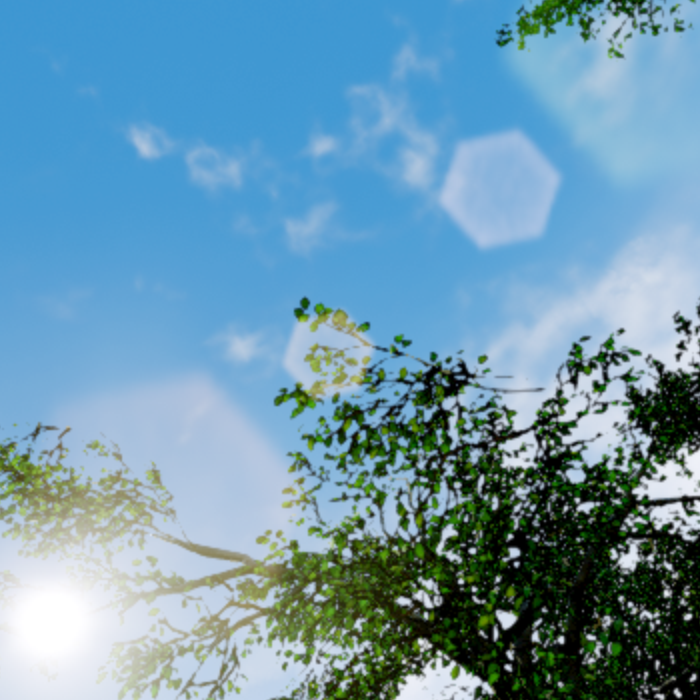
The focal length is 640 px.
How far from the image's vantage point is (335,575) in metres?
5.42

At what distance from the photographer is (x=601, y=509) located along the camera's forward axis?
7.53 m

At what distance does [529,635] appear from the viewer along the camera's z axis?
32.8ft

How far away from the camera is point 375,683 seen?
12.1m

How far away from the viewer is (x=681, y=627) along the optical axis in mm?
12483

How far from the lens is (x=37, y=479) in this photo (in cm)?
944
